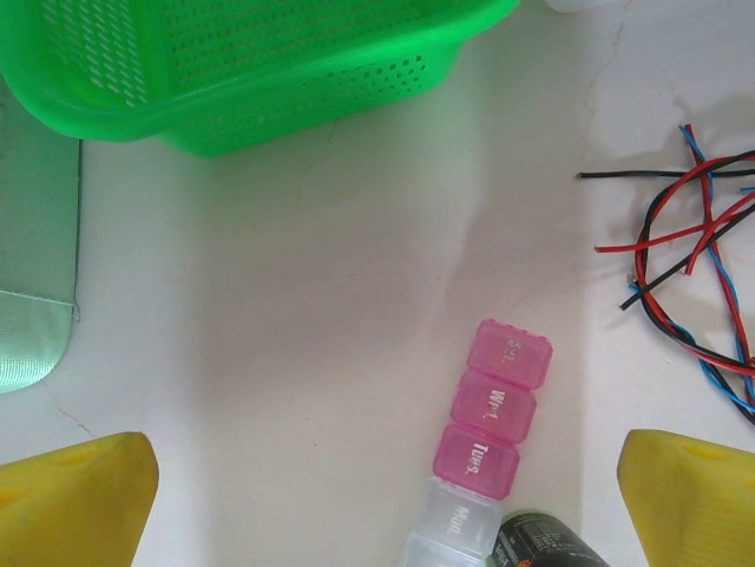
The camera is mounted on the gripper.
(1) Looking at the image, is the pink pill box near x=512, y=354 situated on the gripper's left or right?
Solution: right
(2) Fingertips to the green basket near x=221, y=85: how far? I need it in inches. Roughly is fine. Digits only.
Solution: 7
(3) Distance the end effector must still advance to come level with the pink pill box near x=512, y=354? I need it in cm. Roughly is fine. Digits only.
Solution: 13
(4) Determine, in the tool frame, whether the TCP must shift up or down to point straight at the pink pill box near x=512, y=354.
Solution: down
